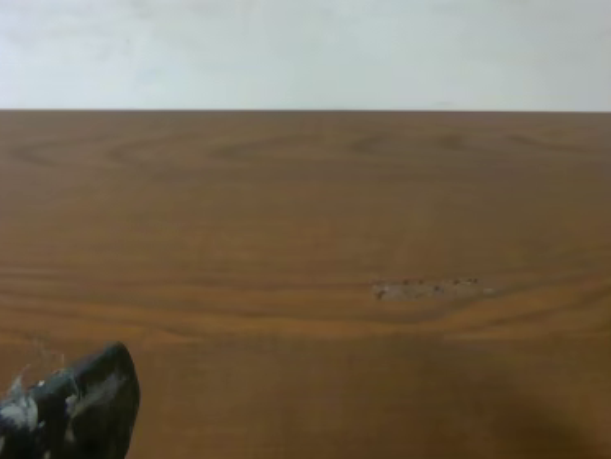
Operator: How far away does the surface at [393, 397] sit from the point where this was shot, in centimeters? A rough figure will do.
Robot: approx. 29 cm
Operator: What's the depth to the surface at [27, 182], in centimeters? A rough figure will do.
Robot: approx. 51 cm
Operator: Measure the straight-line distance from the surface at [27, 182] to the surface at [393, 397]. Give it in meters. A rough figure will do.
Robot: approx. 0.39 m
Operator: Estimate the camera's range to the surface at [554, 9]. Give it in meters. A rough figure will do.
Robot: approx. 0.52 m
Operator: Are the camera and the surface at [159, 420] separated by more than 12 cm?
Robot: yes
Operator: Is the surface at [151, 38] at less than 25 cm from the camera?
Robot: no
